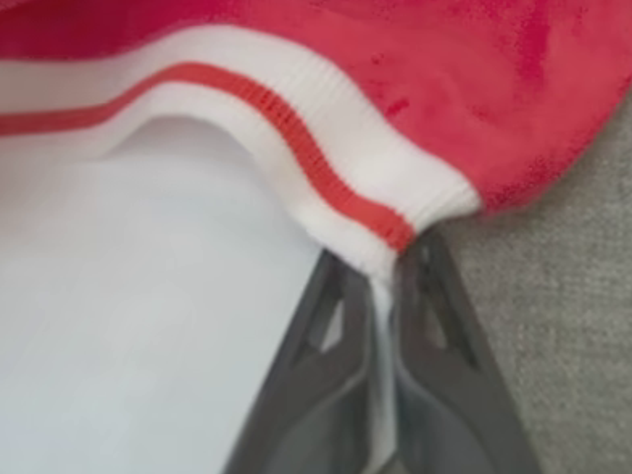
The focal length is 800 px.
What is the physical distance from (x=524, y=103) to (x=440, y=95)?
0.038ft

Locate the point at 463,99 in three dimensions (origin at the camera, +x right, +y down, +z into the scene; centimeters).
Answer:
(2.0, -1.9, 10.7)

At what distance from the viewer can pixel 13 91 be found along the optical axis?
125 mm

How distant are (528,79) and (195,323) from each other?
0.184 feet

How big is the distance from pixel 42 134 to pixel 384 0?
5.6cm

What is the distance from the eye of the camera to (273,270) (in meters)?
0.106

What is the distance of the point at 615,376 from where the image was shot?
0.089m

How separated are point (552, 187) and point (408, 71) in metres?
0.026

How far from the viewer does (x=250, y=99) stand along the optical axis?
10.9 centimetres

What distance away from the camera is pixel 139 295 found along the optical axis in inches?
4.35

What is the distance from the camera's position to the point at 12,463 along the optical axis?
10.4 cm

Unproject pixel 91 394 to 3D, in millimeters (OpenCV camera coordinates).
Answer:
(-28, 20, 106)

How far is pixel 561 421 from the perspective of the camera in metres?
0.088

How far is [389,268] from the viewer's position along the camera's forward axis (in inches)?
3.76

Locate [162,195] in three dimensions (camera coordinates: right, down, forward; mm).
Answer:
(-22, -6, 116)

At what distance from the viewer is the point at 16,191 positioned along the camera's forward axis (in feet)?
0.400
